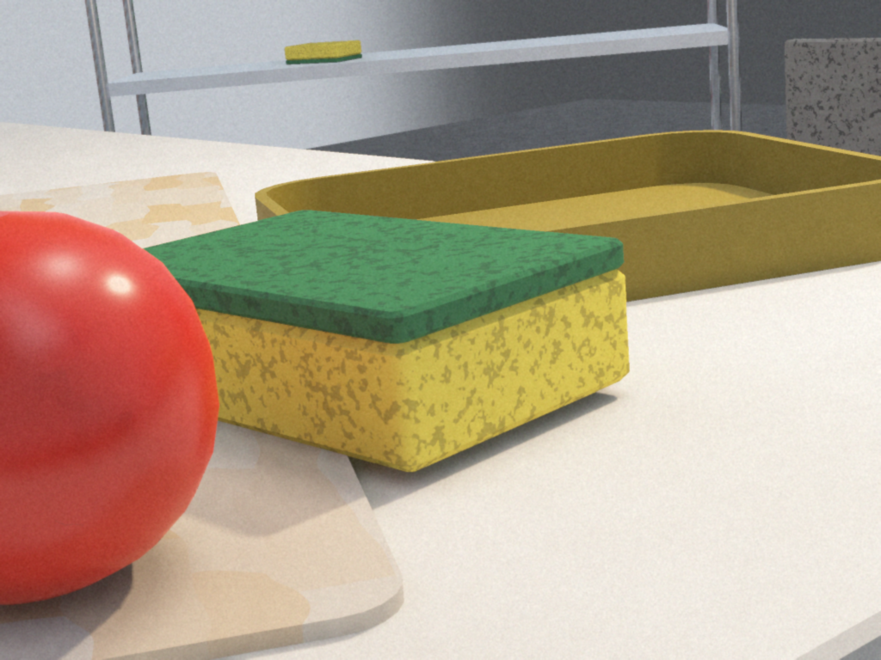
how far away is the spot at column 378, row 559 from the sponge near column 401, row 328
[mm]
46
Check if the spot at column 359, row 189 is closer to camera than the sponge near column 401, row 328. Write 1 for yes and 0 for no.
0
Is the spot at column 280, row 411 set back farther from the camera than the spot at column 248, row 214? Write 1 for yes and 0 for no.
0
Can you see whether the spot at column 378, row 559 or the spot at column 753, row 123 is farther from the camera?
spot at column 753, row 123
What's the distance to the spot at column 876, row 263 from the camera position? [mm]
394
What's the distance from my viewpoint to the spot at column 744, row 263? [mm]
384
